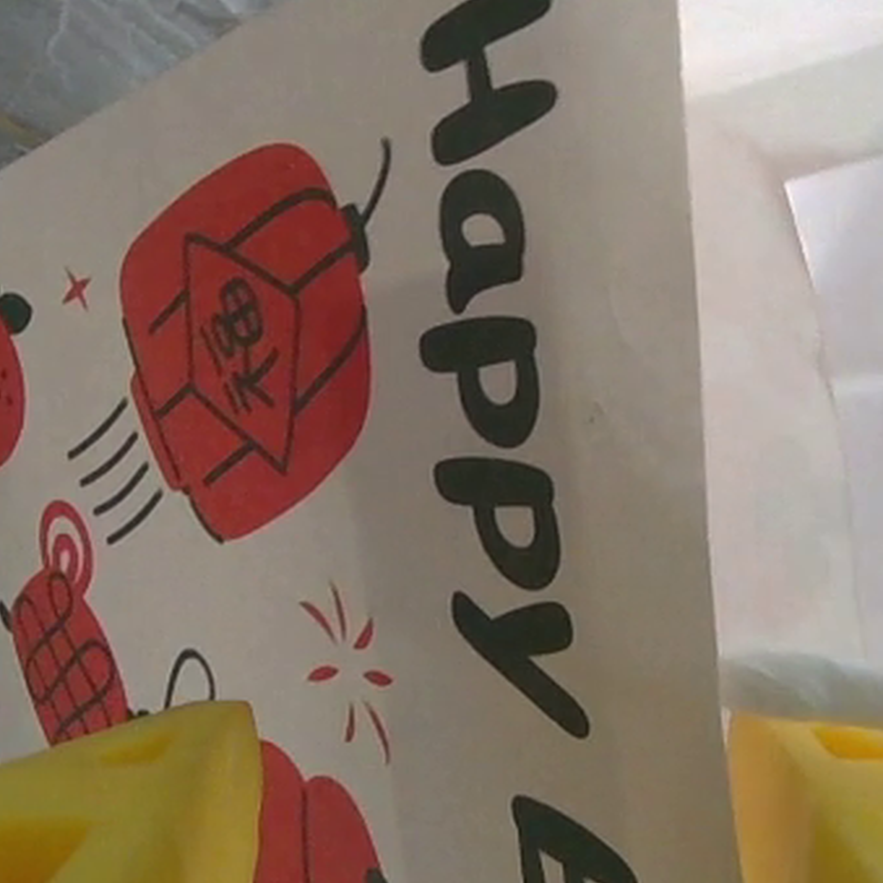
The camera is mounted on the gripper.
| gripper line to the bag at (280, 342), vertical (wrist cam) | 2cm up. |
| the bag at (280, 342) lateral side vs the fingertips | Left. |
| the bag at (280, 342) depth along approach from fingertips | 4cm. |
